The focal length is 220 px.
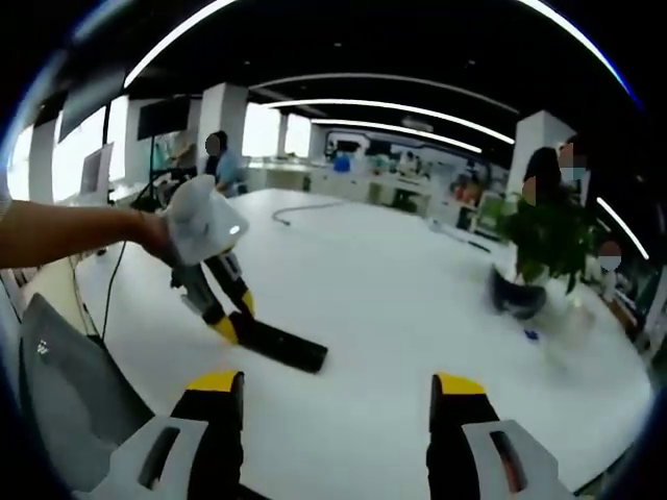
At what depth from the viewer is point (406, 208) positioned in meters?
3.957

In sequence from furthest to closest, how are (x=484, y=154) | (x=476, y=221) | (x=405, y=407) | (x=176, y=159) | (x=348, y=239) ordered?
(x=484, y=154), (x=476, y=221), (x=176, y=159), (x=348, y=239), (x=405, y=407)

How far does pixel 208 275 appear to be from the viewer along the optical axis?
39.7cm

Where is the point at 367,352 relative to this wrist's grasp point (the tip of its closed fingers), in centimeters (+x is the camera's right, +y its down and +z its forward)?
(3.4, 6.0, 16.0)

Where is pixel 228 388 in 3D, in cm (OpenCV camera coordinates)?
(-4.8, 5.4, 8.1)

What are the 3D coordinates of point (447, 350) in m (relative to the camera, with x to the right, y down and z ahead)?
(0.177, 0.127, 0.297)

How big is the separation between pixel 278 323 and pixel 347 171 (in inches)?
136.56

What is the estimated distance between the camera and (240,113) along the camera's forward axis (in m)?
3.200

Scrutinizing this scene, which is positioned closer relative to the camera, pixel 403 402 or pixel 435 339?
pixel 403 402

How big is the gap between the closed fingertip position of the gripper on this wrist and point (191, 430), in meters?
0.100

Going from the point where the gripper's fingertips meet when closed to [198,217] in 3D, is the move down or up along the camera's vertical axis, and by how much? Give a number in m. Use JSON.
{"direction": "up", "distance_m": 0.100}

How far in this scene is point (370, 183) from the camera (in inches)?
104.82

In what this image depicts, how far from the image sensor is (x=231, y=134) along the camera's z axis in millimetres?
3293

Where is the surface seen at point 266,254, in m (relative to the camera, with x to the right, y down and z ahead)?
(-0.161, -0.035, 0.504)

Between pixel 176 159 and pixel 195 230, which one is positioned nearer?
pixel 195 230

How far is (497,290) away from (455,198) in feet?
8.429

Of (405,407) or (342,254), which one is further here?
(342,254)

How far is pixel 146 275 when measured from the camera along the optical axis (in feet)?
1.170

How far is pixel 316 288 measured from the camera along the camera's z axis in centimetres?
41.1

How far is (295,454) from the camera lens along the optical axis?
0.154m

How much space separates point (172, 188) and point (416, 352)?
2.492 meters

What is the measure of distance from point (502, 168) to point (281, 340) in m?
5.787

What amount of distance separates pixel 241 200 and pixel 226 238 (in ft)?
2.992

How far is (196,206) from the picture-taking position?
0.155 metres

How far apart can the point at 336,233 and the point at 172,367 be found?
567 millimetres

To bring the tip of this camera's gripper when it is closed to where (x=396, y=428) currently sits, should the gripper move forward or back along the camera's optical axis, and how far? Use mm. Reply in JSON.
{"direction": "forward", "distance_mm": 61}

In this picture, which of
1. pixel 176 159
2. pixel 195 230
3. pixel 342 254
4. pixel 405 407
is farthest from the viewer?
pixel 176 159
